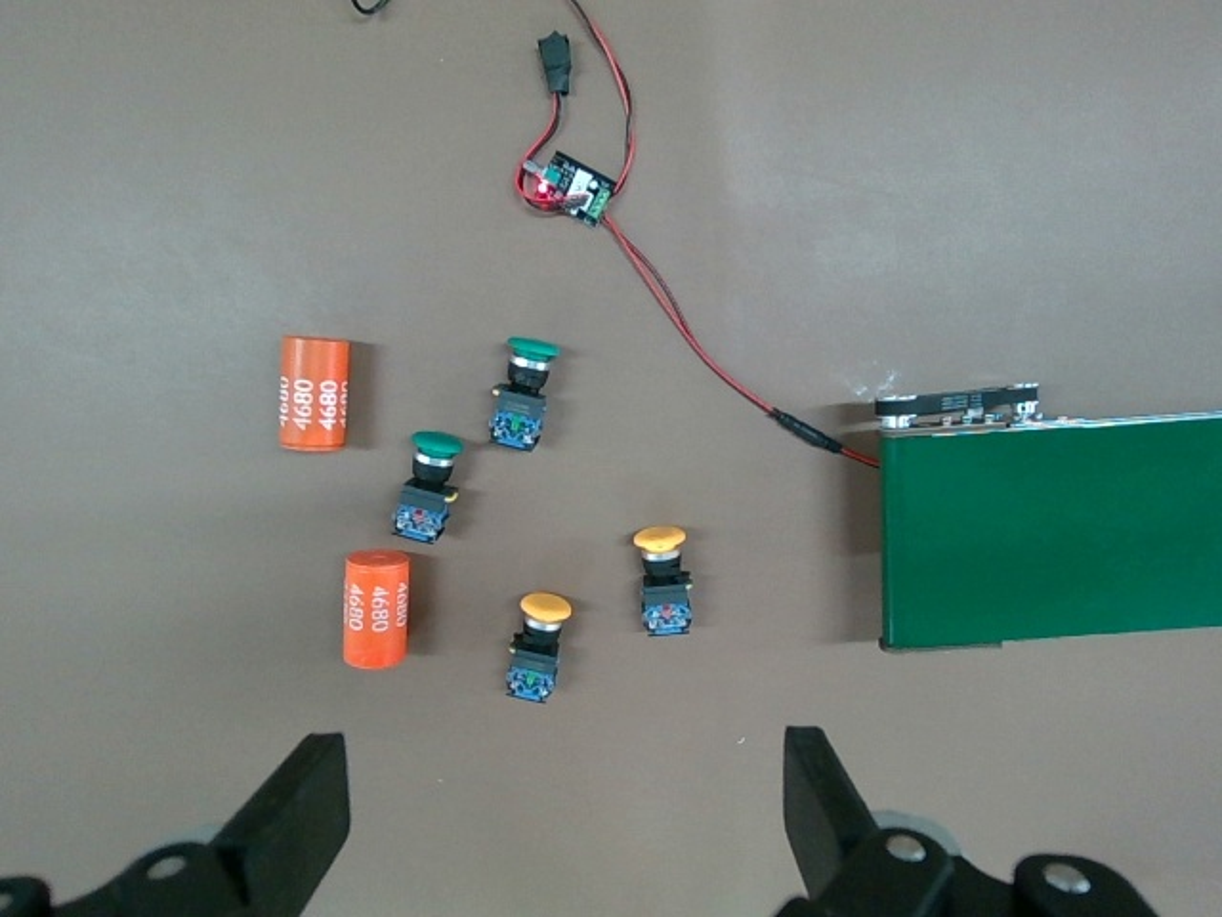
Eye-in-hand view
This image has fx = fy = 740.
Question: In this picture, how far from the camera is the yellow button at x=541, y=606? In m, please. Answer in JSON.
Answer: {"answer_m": 0.562}

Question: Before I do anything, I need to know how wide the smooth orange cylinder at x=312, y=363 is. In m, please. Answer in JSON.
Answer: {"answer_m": 0.044}

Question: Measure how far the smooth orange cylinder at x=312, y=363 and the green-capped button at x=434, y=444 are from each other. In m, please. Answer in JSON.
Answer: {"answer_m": 0.101}

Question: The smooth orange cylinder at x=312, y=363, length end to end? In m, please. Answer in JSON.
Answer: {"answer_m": 0.078}

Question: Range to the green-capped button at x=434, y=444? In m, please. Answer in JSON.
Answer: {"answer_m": 0.537}

